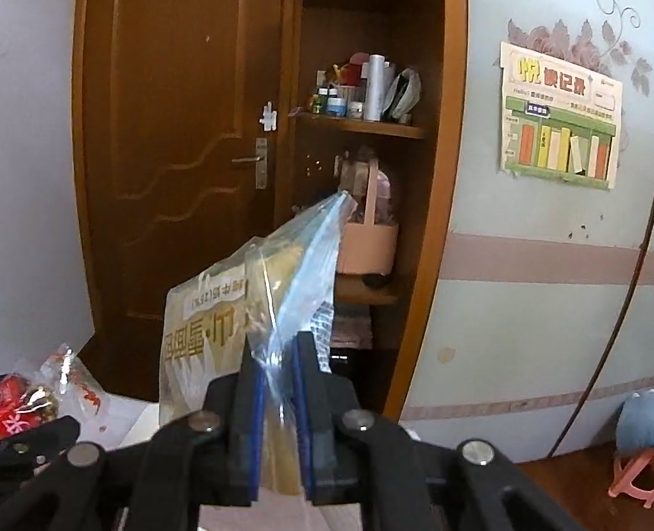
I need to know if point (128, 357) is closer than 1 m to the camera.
nope

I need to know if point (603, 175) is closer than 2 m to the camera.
yep

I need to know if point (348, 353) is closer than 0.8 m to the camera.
nope

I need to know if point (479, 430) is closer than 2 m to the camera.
yep

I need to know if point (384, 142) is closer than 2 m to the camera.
yep

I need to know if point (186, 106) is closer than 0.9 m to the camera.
nope

